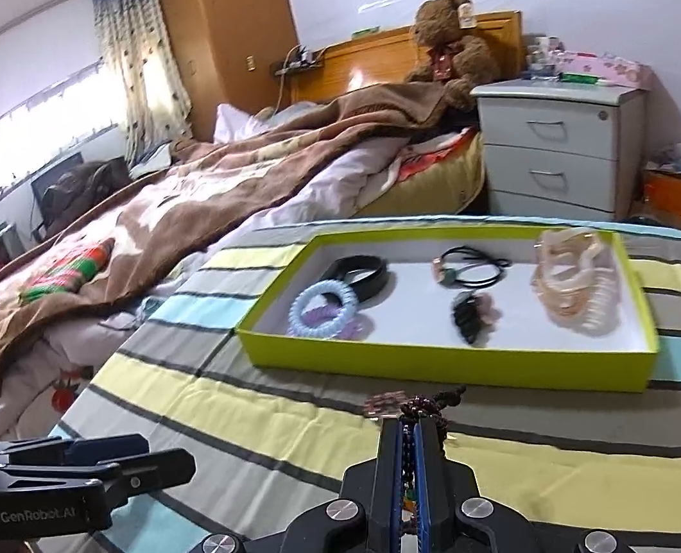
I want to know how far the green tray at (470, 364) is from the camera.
209 mm
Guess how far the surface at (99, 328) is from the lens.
569 mm
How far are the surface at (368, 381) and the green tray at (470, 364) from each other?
70 mm
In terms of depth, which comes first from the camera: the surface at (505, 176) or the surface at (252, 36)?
The surface at (505, 176)
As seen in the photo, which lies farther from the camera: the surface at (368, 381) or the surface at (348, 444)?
The surface at (368, 381)
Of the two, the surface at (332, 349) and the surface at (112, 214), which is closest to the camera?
The surface at (332, 349)
